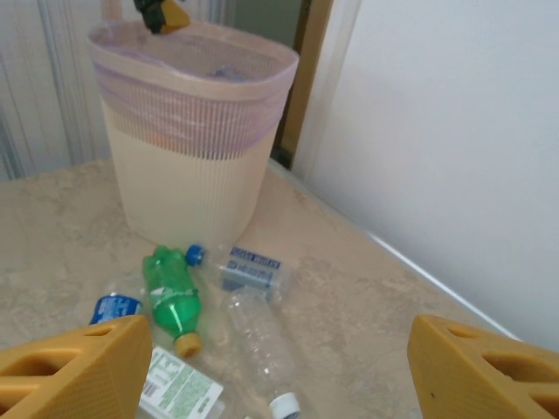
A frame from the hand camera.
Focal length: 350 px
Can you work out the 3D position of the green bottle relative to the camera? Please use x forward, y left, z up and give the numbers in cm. (43.4, 13.2, -11.0)
